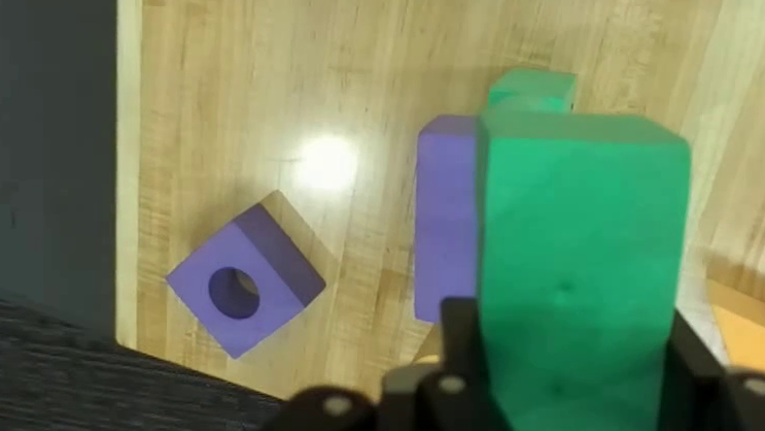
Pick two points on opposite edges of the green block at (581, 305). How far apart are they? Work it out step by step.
True size ~ 3.8 cm
Edges: (478, 301), (675, 310)
Size in pixels = sqrt((675 - 478)**2 + (310 - 301)**2) = 197 px
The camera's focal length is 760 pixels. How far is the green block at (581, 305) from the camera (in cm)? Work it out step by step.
Distance from the camera = focal length * true size / size in pixels = 760 * 3.8 / 197 = 14.7 cm
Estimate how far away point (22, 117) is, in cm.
178.5
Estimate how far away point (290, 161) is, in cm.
49.9
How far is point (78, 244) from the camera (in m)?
1.879
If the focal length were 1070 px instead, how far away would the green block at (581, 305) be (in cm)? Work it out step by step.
Distance from the camera = focal length * true size / size in pixels = 1070 * 3.8 / 197 = 20.6 cm
